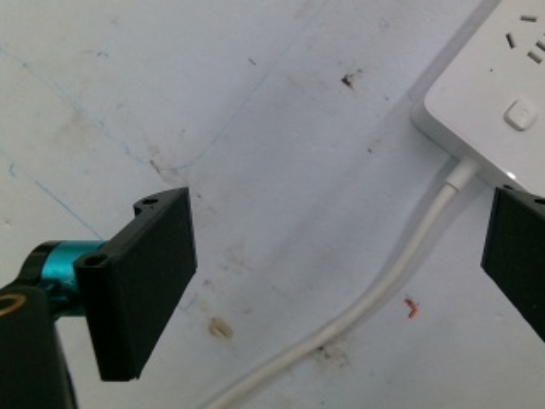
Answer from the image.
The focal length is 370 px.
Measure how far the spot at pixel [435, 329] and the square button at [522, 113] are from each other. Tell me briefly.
Best guess: 12.4 cm.
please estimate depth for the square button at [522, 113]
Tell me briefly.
Depth: 16.8 cm.
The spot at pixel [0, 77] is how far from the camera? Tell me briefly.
Approximately 25.0 cm.
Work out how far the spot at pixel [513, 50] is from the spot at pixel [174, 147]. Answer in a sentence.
I'd say 19.1 cm.
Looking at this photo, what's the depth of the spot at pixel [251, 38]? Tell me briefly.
Depth: 22.3 cm.
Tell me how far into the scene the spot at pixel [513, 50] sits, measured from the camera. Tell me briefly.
Close to 17.1 cm.
